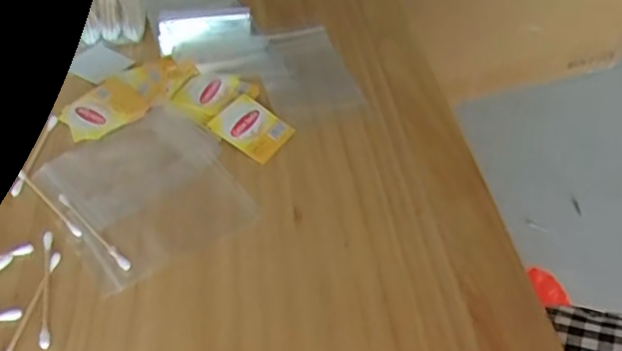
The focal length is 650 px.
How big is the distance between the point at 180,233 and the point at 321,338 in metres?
0.104

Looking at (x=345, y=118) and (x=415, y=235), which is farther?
(x=345, y=118)

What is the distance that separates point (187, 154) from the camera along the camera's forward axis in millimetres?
420

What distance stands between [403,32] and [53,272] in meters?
0.337

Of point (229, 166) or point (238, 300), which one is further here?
point (229, 166)

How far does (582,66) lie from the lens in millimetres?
1735

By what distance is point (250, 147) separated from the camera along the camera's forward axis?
43.0cm

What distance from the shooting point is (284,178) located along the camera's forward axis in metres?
0.415

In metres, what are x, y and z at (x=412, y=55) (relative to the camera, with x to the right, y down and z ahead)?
(0.083, -0.099, 0.533)

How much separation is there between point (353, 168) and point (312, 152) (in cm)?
3.1

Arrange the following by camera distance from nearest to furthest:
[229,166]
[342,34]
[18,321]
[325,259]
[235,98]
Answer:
1. [18,321]
2. [325,259]
3. [229,166]
4. [235,98]
5. [342,34]

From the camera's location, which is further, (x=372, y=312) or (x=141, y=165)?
(x=141, y=165)

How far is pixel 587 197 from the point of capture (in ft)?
4.380

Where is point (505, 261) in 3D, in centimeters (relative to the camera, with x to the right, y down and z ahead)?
(11.4, 5.0, 37.7)

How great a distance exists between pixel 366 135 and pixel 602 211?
105.1 cm

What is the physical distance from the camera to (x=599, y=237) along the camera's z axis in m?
1.353

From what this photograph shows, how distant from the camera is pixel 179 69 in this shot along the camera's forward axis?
490 millimetres

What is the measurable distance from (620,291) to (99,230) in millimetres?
1256

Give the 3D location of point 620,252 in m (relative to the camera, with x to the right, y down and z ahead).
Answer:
(0.650, 0.162, 1.357)

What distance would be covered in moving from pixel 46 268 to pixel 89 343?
55 millimetres

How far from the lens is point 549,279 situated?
0.804m

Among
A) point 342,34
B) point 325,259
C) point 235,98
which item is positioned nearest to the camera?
point 325,259

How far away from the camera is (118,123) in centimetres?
44.1
